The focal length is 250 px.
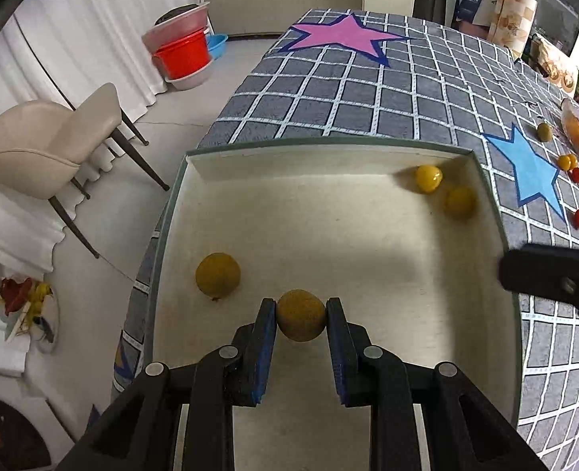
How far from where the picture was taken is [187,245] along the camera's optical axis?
156mm

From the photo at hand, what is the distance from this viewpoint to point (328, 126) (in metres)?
0.200

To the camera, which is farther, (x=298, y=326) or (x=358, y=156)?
(x=358, y=156)

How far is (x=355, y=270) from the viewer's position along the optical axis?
0.143 meters

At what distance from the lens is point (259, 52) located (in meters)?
1.322

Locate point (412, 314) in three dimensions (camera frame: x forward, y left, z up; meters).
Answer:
(0.128, -0.073, -0.047)

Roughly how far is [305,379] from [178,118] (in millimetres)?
1361

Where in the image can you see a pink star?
(339, 39)

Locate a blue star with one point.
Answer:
(528,169)

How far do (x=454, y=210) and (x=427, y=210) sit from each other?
0.068 ft

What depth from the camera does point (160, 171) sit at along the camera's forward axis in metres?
0.972

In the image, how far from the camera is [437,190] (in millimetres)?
158

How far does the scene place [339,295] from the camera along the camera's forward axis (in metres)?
0.139

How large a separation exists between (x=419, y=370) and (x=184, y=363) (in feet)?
0.437

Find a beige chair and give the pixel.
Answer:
(48, 145)

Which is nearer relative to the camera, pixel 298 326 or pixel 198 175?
pixel 298 326

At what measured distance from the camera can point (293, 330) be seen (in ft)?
0.357

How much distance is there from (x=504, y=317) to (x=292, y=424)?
0.140 m

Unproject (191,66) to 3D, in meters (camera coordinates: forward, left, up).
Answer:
(1.110, 0.587, 0.992)

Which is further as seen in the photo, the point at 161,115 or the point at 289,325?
the point at 161,115
